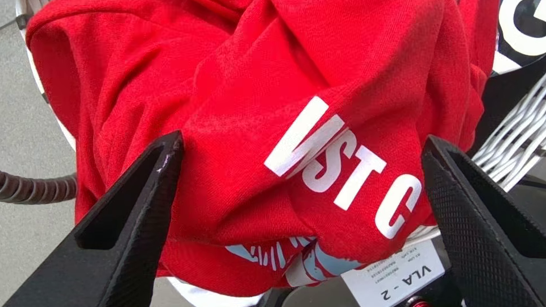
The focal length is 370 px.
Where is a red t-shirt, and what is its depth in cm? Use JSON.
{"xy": [258, 92], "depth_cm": 12.4}
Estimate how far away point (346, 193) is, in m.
0.136
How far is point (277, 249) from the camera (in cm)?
13.7
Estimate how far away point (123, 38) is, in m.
0.158
